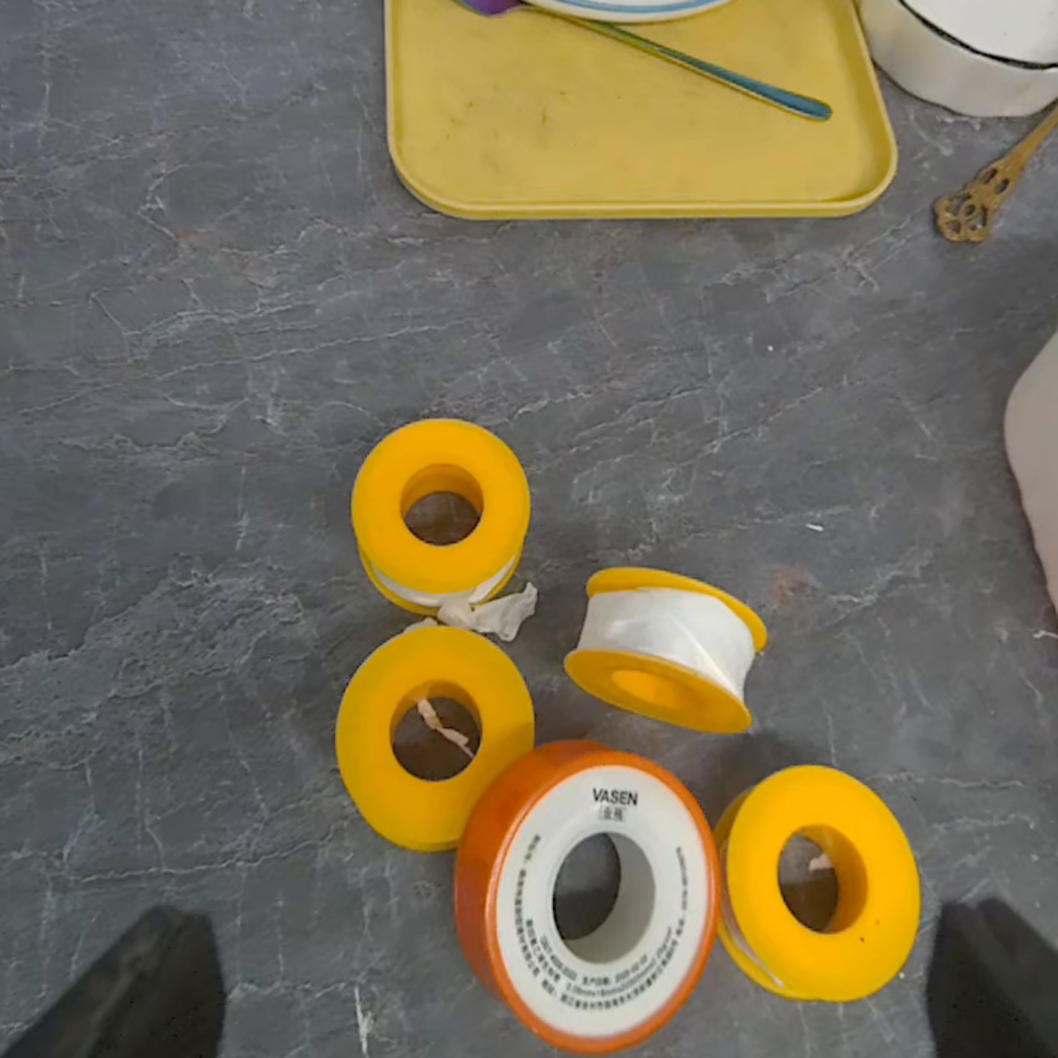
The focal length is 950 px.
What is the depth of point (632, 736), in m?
0.310
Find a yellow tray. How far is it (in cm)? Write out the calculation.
Pixel: (538, 122)
Opposite edges: (388, 112), (862, 39)
Size in the image = √((862 - 388)² + (112 - 39)²) = 480 px
True size ≈ 22.7 cm
Distance from the camera = focal length × true size / size in the image = 950 × 22.7 / 480 = 44.9 cm
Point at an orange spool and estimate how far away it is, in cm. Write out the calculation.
Pixel: (594, 987)
Opposite edges: (487, 789), (691, 993)
Size in the image = √((691 - 487)² + (993 - 789)²) = 288 px
True size ≈ 7.6 cm
Distance from the camera = focal length × true size / size in the image = 950 × 7.6 / 288 = 25.1 cm
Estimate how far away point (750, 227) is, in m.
0.407
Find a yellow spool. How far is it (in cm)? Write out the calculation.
Pixel: (821, 805)
Opposite edges: (724, 888), (919, 880)
Size in the image = √((919 - 724)² + (888 - 880)²) = 195 px
True size ≈ 5.9 cm
Distance from the camera = focal length × true size / size in the image = 950 × 5.9 / 195 = 28.7 cm
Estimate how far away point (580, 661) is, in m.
0.287
